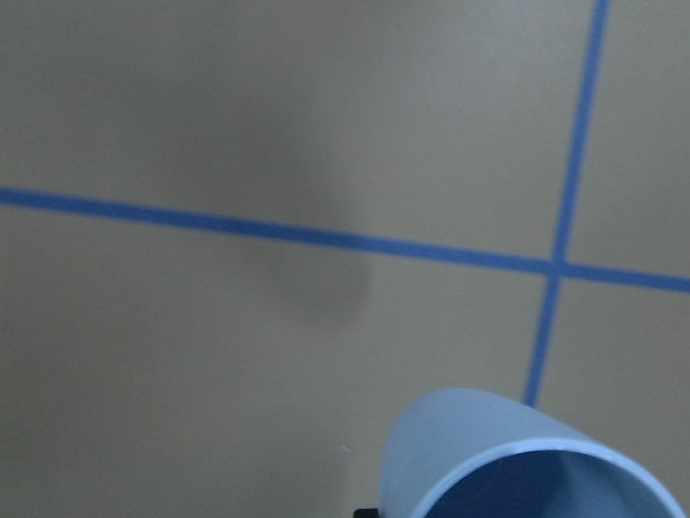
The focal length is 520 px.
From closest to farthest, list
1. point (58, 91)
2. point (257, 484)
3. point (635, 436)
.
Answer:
point (58, 91) → point (257, 484) → point (635, 436)

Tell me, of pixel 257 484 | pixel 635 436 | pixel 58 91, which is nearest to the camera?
pixel 58 91

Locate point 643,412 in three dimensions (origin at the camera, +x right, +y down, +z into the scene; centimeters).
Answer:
(20.3, 10.4, 35.1)

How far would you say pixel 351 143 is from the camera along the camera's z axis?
313 mm

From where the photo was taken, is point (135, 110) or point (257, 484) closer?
point (135, 110)

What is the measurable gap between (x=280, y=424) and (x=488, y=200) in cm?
19.0

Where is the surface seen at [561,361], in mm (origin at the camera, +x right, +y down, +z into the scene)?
(142, 68, 340)

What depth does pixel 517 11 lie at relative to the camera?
31.8cm

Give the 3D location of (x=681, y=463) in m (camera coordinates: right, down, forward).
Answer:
(0.234, 0.143, 0.358)

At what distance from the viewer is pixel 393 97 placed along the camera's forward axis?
0.313 meters

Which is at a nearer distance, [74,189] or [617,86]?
[74,189]

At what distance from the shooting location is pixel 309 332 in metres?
0.319

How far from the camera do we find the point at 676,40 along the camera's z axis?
33.1cm

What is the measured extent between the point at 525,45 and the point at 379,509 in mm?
278

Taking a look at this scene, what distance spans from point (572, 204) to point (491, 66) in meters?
0.101

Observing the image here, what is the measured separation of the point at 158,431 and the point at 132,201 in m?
0.138

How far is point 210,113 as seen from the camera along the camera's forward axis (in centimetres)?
30.2

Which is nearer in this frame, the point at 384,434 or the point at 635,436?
the point at 384,434

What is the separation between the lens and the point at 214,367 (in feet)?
1.031

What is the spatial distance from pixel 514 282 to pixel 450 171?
0.270ft

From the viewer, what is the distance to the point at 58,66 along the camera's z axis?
0.290 meters

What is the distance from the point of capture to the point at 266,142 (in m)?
0.307

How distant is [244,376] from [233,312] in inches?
1.57
